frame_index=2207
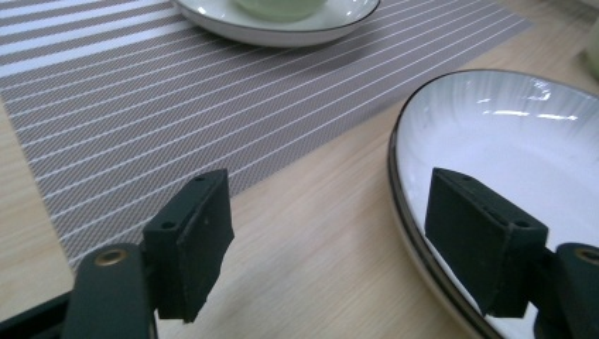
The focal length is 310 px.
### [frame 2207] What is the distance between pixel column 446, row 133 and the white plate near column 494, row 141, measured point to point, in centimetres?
3.5 cm

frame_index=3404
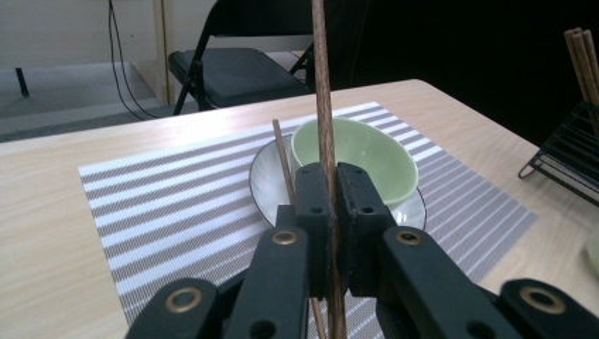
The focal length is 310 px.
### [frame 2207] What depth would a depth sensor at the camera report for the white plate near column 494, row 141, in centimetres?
19.2 cm

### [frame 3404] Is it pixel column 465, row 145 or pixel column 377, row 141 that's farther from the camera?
pixel column 465, row 145

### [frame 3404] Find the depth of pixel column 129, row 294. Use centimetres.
22.0 cm

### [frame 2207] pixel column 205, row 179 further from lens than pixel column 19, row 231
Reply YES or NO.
NO

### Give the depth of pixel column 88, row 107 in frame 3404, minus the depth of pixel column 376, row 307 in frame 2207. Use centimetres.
126.7 cm

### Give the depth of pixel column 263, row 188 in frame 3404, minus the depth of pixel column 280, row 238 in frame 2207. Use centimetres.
15.7 cm

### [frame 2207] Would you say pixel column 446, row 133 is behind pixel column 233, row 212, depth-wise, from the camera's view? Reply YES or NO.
YES

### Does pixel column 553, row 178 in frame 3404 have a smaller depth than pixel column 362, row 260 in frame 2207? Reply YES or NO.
NO

